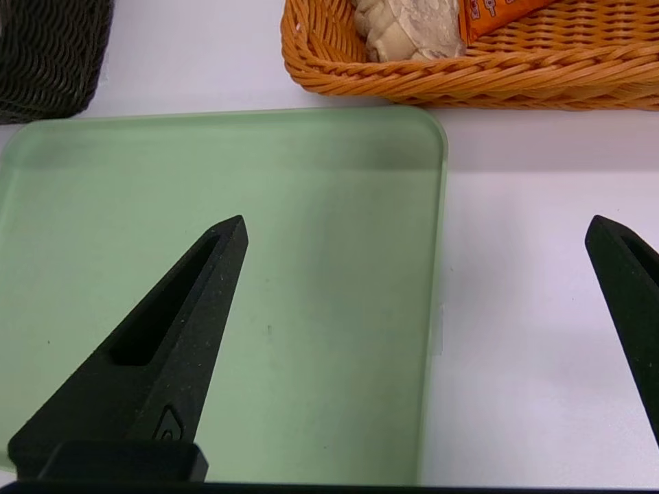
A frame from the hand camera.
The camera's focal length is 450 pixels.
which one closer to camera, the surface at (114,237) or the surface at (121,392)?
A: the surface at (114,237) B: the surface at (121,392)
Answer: B
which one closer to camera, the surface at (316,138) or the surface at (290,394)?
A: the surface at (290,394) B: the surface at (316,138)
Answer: A
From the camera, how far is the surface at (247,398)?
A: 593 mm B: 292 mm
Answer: B
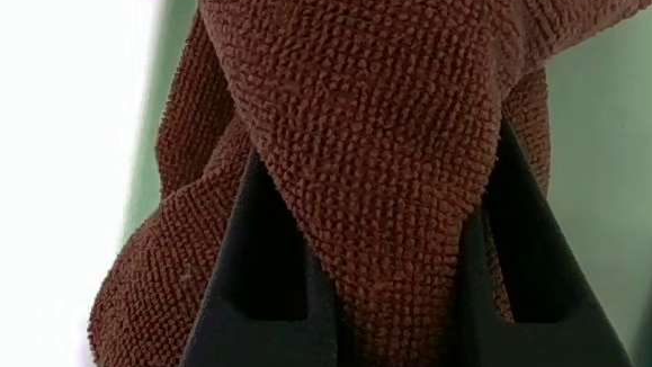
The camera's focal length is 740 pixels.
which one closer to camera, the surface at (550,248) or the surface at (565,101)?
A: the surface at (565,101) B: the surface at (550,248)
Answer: B
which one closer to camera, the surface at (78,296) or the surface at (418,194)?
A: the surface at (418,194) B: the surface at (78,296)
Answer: A
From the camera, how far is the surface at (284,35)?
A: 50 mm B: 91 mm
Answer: B
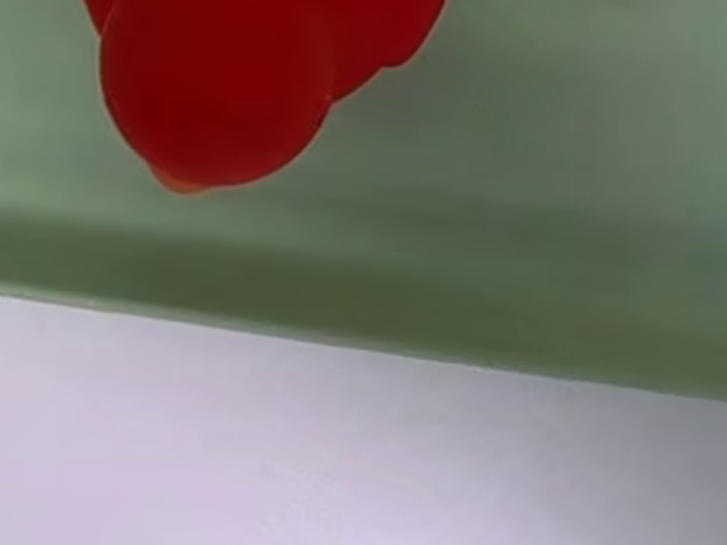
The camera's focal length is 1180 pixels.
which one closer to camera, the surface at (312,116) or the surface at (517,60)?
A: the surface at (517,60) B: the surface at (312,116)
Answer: B
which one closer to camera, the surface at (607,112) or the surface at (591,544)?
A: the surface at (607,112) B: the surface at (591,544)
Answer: A
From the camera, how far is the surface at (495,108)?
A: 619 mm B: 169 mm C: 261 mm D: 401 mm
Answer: B
